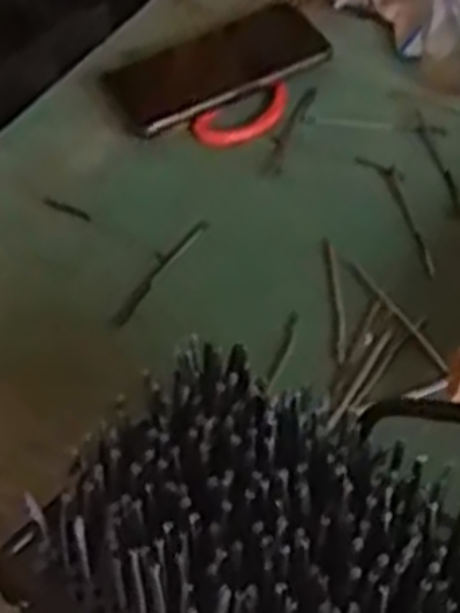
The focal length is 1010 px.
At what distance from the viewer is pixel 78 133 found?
29.05 inches

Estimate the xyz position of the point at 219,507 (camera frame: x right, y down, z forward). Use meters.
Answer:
(-0.004, 0.080, 0.397)

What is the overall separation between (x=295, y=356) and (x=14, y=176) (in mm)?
251

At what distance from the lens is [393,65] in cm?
78.2

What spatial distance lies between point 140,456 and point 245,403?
5.1 centimetres

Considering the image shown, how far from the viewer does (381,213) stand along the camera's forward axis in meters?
0.69

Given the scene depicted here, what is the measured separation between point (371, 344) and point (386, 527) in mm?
237

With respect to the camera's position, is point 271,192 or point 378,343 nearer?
point 378,343

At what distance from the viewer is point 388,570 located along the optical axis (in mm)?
368

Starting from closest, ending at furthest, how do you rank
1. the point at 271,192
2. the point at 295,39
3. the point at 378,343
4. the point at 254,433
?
the point at 254,433 → the point at 378,343 → the point at 271,192 → the point at 295,39

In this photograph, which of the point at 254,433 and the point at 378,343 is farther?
the point at 378,343

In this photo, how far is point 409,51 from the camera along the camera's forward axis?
793 millimetres

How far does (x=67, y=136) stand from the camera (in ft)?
2.42

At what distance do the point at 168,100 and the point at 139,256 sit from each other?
5.36 inches

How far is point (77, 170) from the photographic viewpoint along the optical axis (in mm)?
720

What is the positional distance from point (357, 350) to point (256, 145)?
0.20m

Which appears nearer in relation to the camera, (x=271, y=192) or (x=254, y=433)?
(x=254, y=433)

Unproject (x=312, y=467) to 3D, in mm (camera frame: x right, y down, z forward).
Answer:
(34, 65, 405)

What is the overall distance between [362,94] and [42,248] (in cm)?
26.3

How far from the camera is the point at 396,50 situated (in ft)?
2.64

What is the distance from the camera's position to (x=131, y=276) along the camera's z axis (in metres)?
0.67

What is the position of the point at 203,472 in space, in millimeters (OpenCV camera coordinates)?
(-11, 68, 411)

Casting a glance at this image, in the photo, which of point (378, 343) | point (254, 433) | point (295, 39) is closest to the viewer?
point (254, 433)
